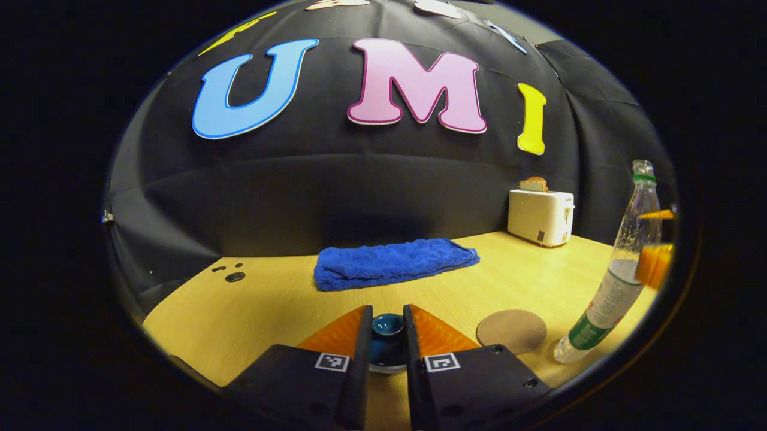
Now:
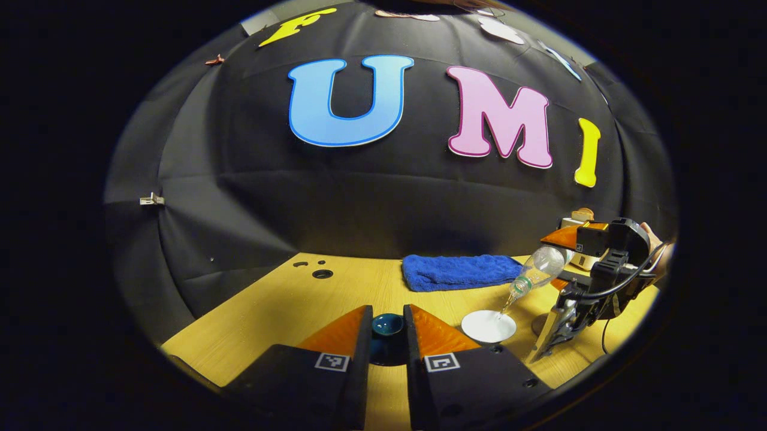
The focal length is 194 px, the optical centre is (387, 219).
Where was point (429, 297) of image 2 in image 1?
[341, 297]
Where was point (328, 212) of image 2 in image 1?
[232, 209]
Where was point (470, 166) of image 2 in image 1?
[379, 136]
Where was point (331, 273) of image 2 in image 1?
[243, 275]
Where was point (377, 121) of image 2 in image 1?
[269, 103]
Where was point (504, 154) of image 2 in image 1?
[421, 119]
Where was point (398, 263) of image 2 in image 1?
[315, 259]
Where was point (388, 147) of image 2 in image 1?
[281, 128]
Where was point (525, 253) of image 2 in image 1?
[469, 234]
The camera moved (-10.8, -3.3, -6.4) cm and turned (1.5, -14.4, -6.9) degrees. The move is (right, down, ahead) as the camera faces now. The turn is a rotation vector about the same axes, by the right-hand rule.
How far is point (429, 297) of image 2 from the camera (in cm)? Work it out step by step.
Match in image 1: (341, 297)
Lens distortion: too large to triangulate
Depth by eye ≈ 36.3 cm
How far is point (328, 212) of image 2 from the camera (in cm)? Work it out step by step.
Match in image 1: (232, 209)
Lens distortion: too large to triangulate
Depth by eye ≈ 50.1 cm
